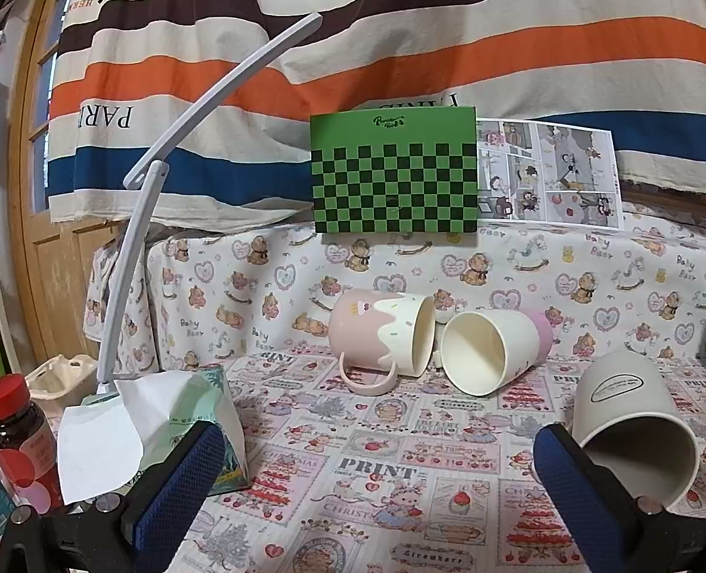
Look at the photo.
Find the real distance, not the image one, between the spot at (504, 84) and the striped curtain near (408, 40). In millimetres, please. Digits only.
Answer: 154
depth of the spot at (614, 503)
In millimetres, please. Digits only.
Answer: 55
Tell me the distance between the camera and the printed tablecloth near (378, 517). In millimetres, please. Digits only.
Answer: 185
What's the depth of the striped curtain near (408, 40) in this frame in millimetres? Digits only.
Answer: 385
What distance is the spot at (341, 283) from the camera at in millimetres? Digits only.
Answer: 429
Estimate how far the printed tablecloth near (378, 517) lies from the spot at (341, 283) in the physical scene. In millimetres, please. Digits only.
Answer: 282
Distance of the spot at (391, 389) relative to the spot at (625, 157) in millimetres? Digits only.
Answer: 465
